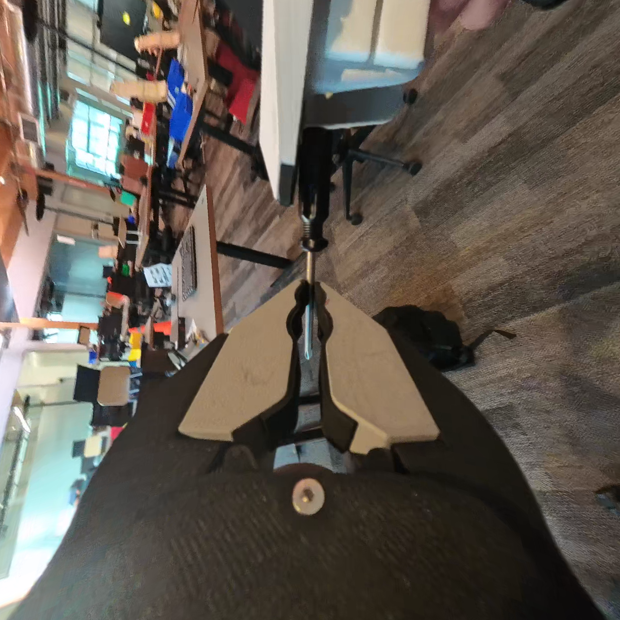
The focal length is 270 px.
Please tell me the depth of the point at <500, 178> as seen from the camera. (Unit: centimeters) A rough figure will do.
101 cm

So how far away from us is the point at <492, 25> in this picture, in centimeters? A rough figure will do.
110 cm

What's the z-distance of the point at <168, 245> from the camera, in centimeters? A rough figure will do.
368 cm

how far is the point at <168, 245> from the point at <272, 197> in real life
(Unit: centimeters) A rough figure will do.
200 cm

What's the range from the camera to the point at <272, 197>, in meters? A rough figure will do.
2.46 m

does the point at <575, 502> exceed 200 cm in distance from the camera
nope

